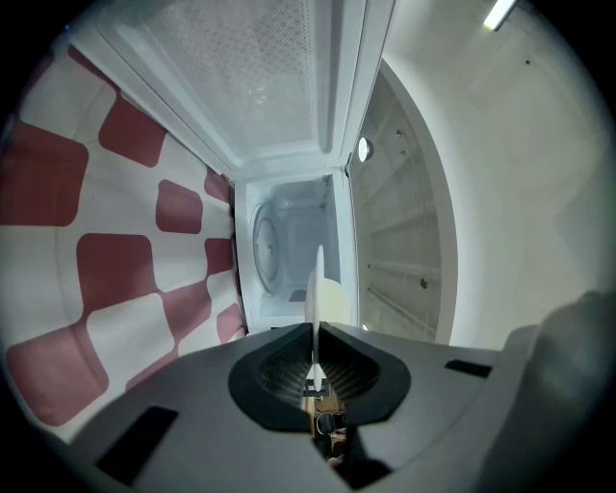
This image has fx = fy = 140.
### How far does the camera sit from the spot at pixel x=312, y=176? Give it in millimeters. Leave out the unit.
274

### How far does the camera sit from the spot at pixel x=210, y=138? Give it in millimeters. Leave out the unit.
148

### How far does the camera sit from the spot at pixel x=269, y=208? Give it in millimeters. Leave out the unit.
401

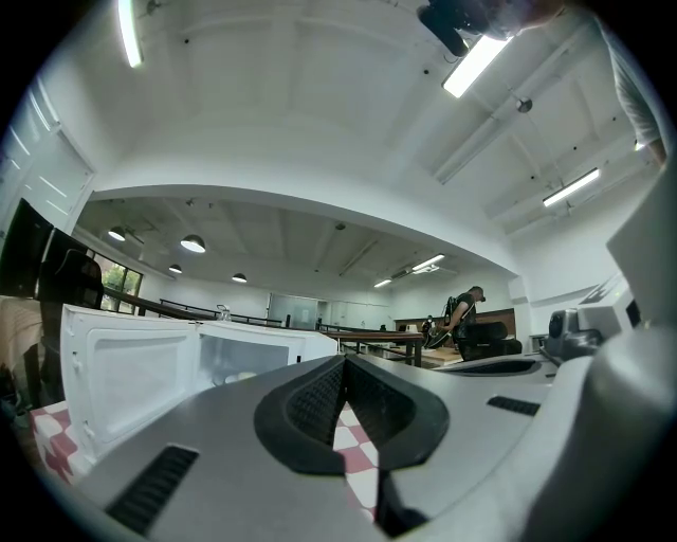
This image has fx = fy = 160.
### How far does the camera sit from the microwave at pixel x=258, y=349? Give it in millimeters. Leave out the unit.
614

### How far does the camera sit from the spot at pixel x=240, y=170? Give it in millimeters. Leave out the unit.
1326

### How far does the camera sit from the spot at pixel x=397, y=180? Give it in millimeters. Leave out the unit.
1915

